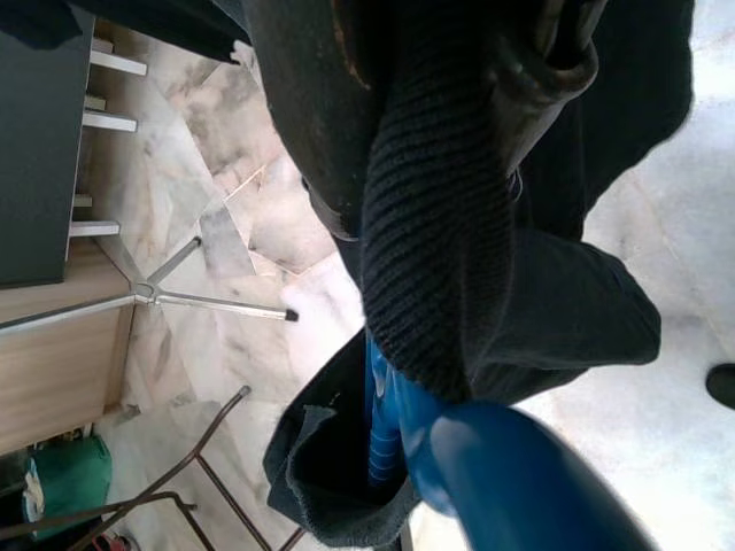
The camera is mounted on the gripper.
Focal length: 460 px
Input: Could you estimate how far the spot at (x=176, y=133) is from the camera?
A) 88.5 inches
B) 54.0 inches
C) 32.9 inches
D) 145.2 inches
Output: B
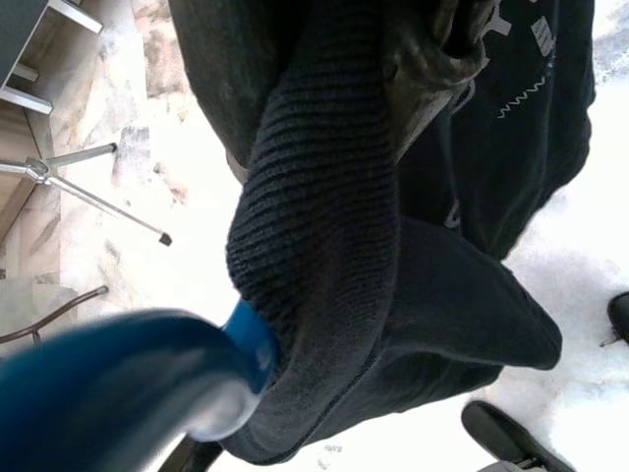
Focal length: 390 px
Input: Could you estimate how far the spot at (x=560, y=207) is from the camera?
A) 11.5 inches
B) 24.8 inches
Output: B
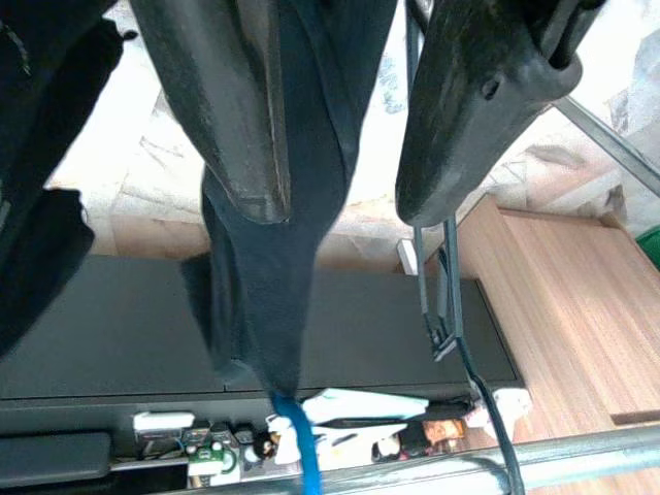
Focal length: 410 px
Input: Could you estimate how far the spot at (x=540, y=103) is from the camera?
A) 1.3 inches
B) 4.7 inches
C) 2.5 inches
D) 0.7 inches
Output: C
